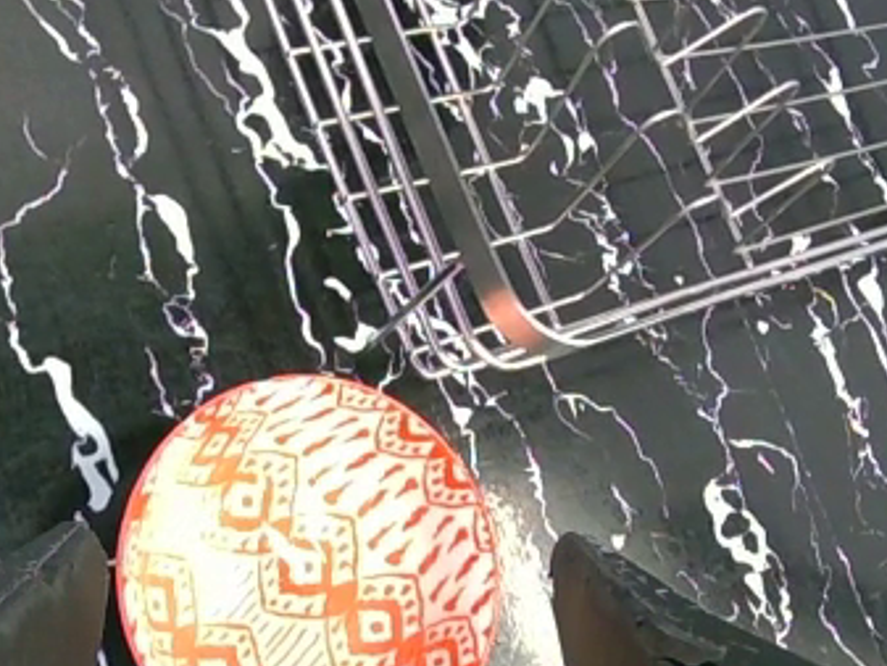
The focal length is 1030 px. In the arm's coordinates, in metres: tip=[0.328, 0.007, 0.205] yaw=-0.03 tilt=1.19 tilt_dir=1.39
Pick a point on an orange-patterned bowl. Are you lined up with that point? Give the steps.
Orange-patterned bowl: at (309, 575)
Going straight down, the gripper lands at: (140, 638)
Gap right in the picture ≈ 0.062 m
Gap up in the picture ≈ 0.028 m
Picture right, in the arm's axes = (cos(yaw), sin(yaw)) = (cos(-0.03), sin(-0.03)) = (1.000, -0.030)
Picture up, in the arm's axes = (-sin(yaw), cos(yaw)) = (0.030, 1.000)
Move = gap right × picture right + gap up × picture up = 0.062 × (1.000, -0.030) + 0.028 × (0.030, 1.000) = (0.063, 0.026) m
Goal = tip + move = (0.328, 0.007) + (0.063, 0.026) = (0.391, 0.033) m
Distance to move = √(0.063² + 0.026²) = 0.068 m
Lined up (within 0.02 m)? 0.068 ≥ 0.02, so no
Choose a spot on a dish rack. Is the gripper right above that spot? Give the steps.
Dish rack: at (638, 59)
Going straight down, the gripper lands at: (140, 638)
Gap right in the picture ≈ 0.221 m
Gap up in the picture ≈ 0.282 m
Picture right, in the arm's axes = (cos(yaw), sin(yaw)) = (cos(-0.03), sin(-0.03)) = (1.000, -0.030)
Picture up, in the arm's axes = (-sin(yaw), cos(yaw)) = (0.030, 1.000)
Move = gap right × picture right + gap up × picture up = 0.221 × (1.000, -0.030) + 0.282 × (0.030, 1.000) = (0.229, 0.275) m
Goal = tip + move = (0.328, 0.007) + (0.229, 0.275) = (0.557, 0.282) m
Distance to move = √(0.229² + 0.275²) = 0.358 m
Lined up (within 0.02 m)? 0.358 ≥ 0.02, so no
